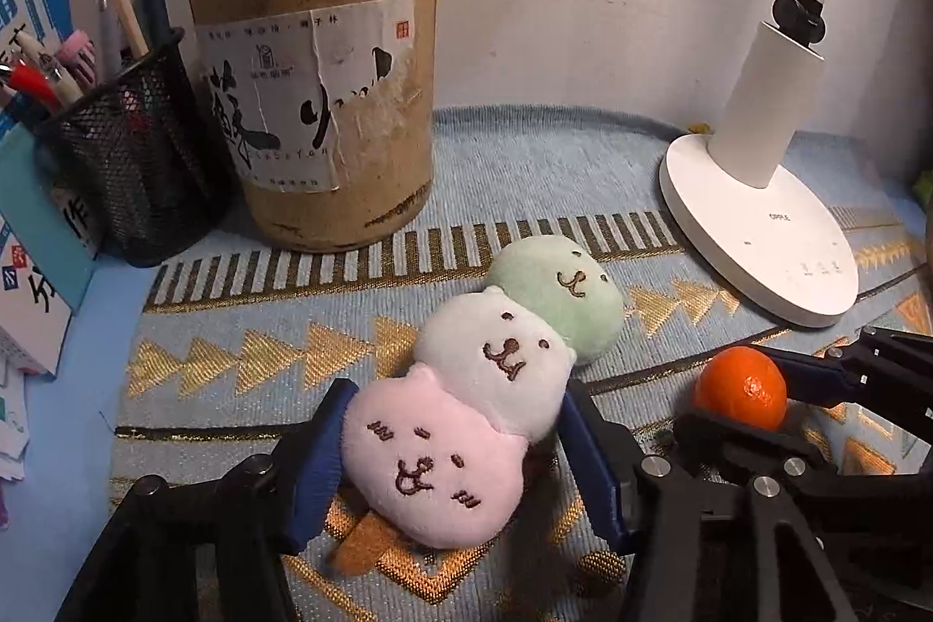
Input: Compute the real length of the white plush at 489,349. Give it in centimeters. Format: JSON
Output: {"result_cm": 4.7}
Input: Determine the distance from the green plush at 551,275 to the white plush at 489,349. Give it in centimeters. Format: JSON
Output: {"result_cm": 3.5}
